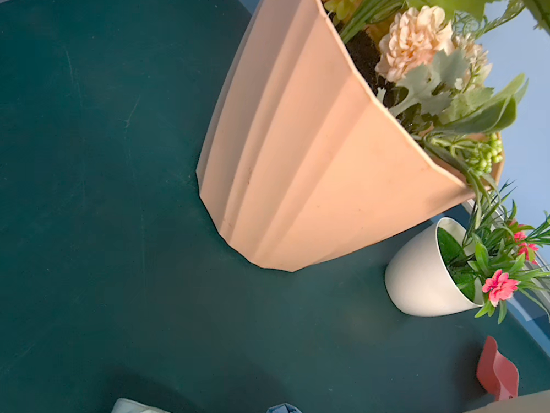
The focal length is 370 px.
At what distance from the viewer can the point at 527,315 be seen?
0.557 meters

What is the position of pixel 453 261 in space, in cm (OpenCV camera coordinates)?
(18.4, 5.4, 37.6)

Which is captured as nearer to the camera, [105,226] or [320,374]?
[105,226]

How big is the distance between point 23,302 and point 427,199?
24.2 cm

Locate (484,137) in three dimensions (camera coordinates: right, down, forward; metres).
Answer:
(0.114, -0.033, 0.208)

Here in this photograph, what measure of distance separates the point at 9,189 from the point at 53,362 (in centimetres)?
10.6

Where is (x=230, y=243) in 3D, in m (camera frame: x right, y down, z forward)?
(-0.038, 0.032, 0.312)

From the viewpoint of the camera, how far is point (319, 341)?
0.325 metres

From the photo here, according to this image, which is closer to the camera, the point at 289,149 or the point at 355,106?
the point at 355,106

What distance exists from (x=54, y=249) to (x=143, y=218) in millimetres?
64

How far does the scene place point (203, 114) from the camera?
0.365 m

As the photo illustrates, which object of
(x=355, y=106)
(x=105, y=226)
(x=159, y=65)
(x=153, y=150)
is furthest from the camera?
(x=159, y=65)

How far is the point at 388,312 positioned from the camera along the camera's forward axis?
397 mm

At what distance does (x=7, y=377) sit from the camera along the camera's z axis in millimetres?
192

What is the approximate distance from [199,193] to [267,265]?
0.081 m

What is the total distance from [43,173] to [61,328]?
0.328 feet

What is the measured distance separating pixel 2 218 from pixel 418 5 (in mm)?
274

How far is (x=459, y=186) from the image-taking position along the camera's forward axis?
20.4cm

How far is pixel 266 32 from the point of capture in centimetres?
22.9

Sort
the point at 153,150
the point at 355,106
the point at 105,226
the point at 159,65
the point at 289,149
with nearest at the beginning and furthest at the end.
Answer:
1. the point at 355,106
2. the point at 289,149
3. the point at 105,226
4. the point at 153,150
5. the point at 159,65

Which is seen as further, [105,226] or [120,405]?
[105,226]

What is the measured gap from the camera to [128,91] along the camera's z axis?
12.82 inches

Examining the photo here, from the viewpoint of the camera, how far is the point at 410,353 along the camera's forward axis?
15.33 inches
